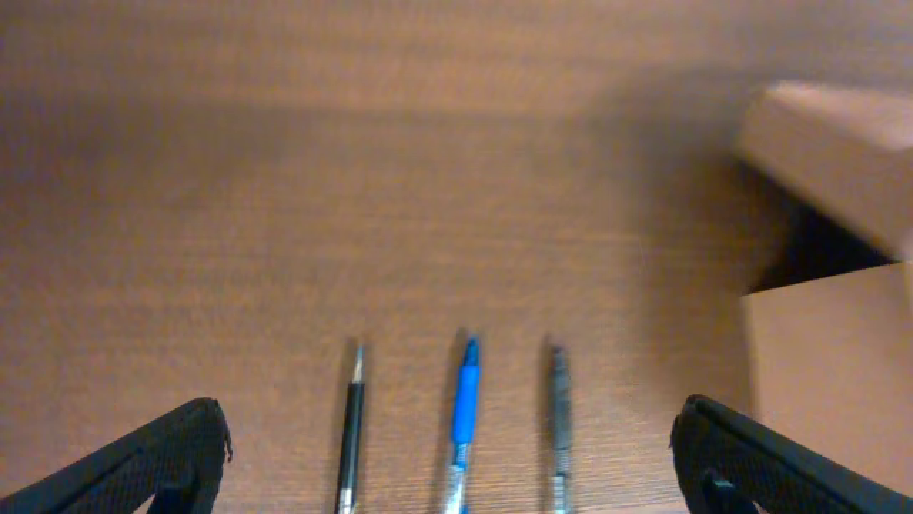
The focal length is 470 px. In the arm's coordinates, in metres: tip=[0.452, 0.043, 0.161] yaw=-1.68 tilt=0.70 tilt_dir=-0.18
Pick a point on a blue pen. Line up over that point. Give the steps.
Blue pen: pixel (471, 370)
Where the gripper would land: (434, 390)
Offset right in the picture ≈ 0.021 m
Offset up in the picture ≈ 0.012 m
Picture right, in the arm's axes = (cos(yaw), sin(yaw)) = (cos(-1.68), sin(-1.68)) = (-0.109, -0.994)
Picture up, in the arm's axes = (-sin(yaw), cos(yaw)) = (0.994, -0.109)
Move = offset right × picture right + offset up × picture up = 0.021 × (-0.109, -0.994) + 0.012 × (0.994, -0.109) = (0.010, -0.022) m
Target = tip + move = (0.452, 0.043) + (0.010, -0.022) = (0.462, 0.021) m
Length of the move = √(0.010² + (-0.022)²) = 0.024 m
Lined up before the move (within 0.02 m)? 0.024 ≥ 0.02, so no
